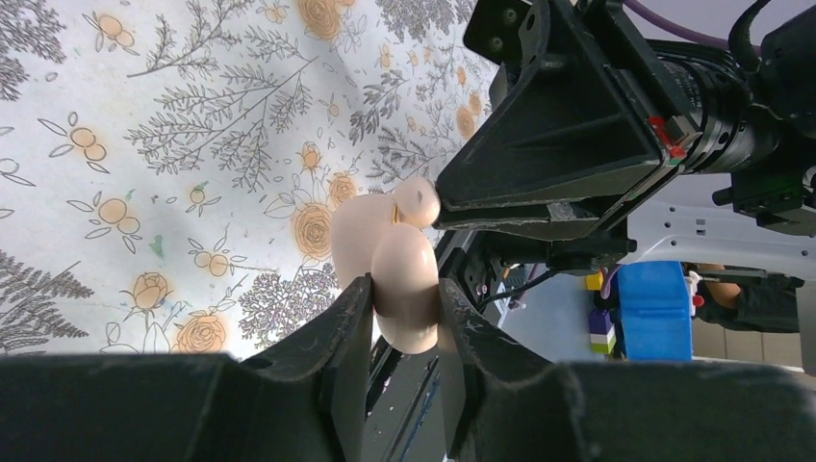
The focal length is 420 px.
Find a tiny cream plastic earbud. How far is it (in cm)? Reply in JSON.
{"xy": [403, 264], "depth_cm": 13.1}
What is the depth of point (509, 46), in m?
0.24
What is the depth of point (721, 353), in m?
3.79
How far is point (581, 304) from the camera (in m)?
0.79
